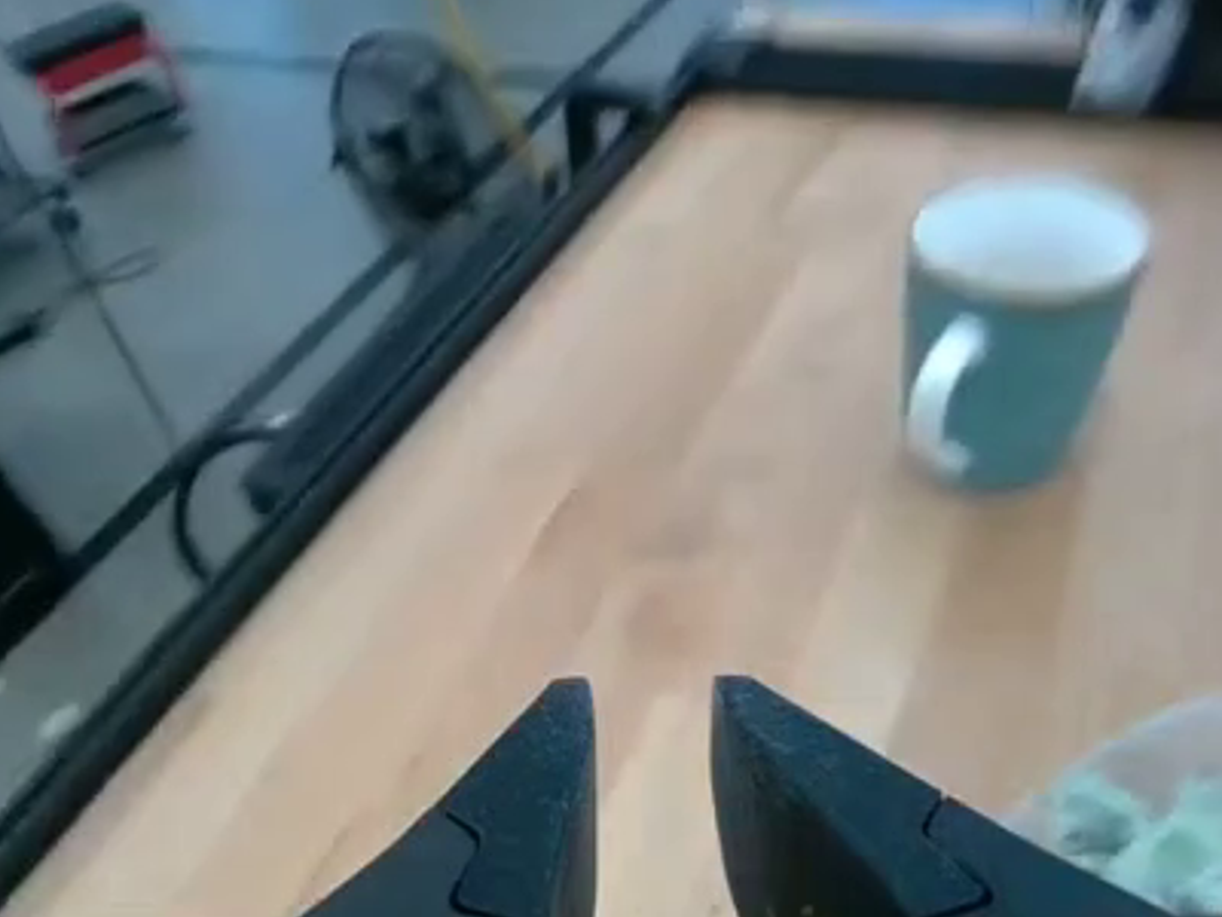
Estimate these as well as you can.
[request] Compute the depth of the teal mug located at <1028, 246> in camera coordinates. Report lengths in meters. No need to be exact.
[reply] 0.40
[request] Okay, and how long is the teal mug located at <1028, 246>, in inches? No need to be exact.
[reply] 5
